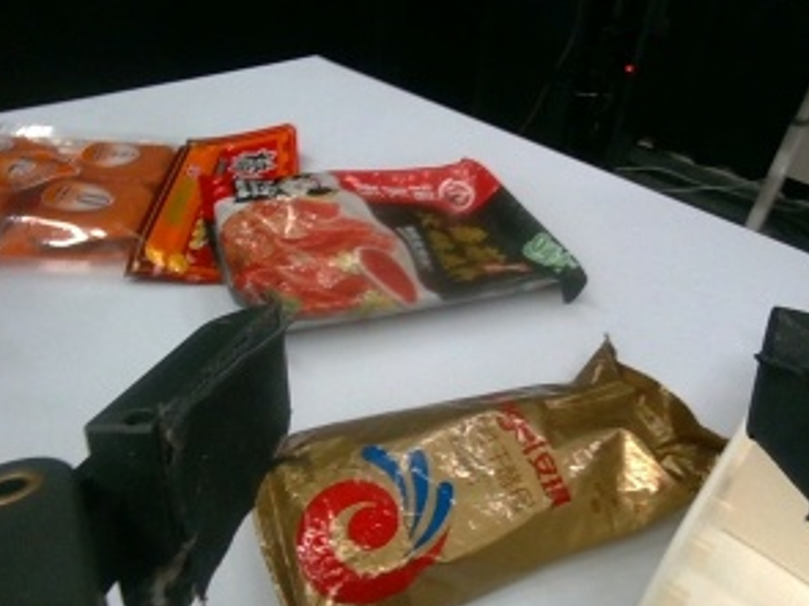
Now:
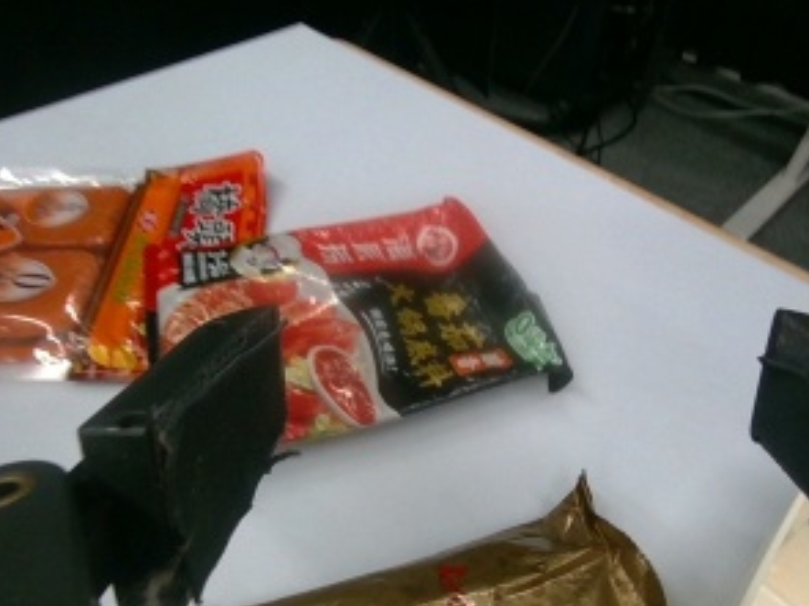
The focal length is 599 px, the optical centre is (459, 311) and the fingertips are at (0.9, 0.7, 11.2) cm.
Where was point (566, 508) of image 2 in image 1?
[594, 363]
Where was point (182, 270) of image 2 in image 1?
[235, 189]
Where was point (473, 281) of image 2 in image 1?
[490, 217]
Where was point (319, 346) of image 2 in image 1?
[363, 246]
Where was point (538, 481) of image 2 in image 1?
[560, 360]
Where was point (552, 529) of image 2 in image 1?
[579, 382]
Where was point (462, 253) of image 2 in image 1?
[478, 201]
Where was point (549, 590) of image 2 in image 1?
[588, 406]
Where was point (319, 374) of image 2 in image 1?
[365, 264]
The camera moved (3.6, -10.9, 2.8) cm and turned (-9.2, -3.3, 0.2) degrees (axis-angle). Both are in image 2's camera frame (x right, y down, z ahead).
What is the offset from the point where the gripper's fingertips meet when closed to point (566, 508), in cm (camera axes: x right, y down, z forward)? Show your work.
Same point in image 1: (594, 363)
Lens distortion: small
With the camera's turn undone = (594, 363) rotated by (9.2, 3.3, -0.2) degrees = (631, 266)
Disparity in y = 266 − 508 = -242 px
Pixels from centre = 266 − 311 = -45 px
Depth = (focal length × move down − pixels from centre × move ahead) / disparity = (599 × (-10.9) − (-45) × 2.8) / (-242) = (-6529.1 − (-126)) / (-242) = -6403.1 / (-242) = 26.5 cm
Right of the camera = (x − centre x) × depth / focal length = (566 − 459) × 26.5 / 599 = 4.7 cm
Down from the camera = (y − centre y) × depth / focal length = (508 − 311) × 26.5 / 599 = 8.7 cm
Offset = (right, down, depth) − fingertips = (4.7, 8.7, 26.5) − (0.9, 0.7, 11.2) = (3.8, 8.0, 15.3) cm
Between the fingers? no
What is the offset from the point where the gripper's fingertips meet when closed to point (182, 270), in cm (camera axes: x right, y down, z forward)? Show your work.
Same point in image 1: (235, 189)
Lens distortion: small
With the camera's turn undone = (235, 189) rotated by (9.2, 3.3, -0.2) degrees = (264, 89)
Disparity in y = 89 − 270 = -181 px
Pixels from centre = 89 − 311 = -222 px
Depth = (focal length × move down − pixels from centre × move ahead) / disparity = (599 × (-10.9) − (-222) × 2.8) / (-181) = (-6529.1 − (-621.6)) / (-181) = -5907.5 / (-181) = 32.6 cm
Right of the camera = (x − centre x) × depth / focal length = (182 − 459) × 32.6 / 599 = -15.1 cm
Down from the camera = (y − centre y) × depth / focal length = (270 − 311) × 32.6 / 599 = -2.2 cm
Offset = (right, down, depth) − fingertips = (-15.1, -2.2, 32.6) − (0.9, 0.7, 11.2) = (-16.0, -2.9, 21.4) cm
Between the fingers? no
